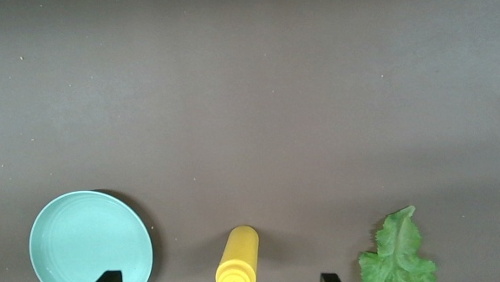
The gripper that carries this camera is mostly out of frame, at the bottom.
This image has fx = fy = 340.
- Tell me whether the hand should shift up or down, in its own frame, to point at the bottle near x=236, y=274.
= Down.
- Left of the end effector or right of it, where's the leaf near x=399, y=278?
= right
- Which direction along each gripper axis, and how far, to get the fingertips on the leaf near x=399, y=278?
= 9.7in to the right, 6.5in down and 12.9in forward.
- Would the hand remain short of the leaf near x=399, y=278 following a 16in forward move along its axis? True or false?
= False.
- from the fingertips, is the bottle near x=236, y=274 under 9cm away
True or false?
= False.
